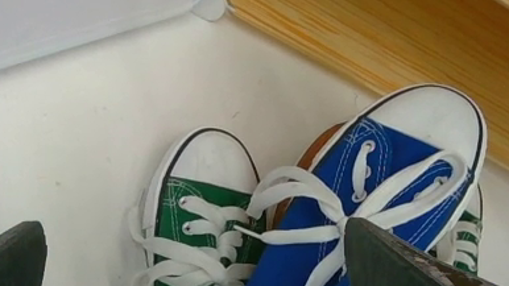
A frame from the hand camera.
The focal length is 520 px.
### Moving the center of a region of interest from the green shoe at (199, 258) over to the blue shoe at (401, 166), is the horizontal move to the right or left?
right

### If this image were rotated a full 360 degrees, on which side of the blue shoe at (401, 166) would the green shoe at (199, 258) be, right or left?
left

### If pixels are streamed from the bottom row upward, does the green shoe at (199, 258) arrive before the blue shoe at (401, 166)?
yes

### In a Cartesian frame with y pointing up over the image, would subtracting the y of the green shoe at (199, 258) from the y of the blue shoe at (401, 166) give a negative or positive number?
positive

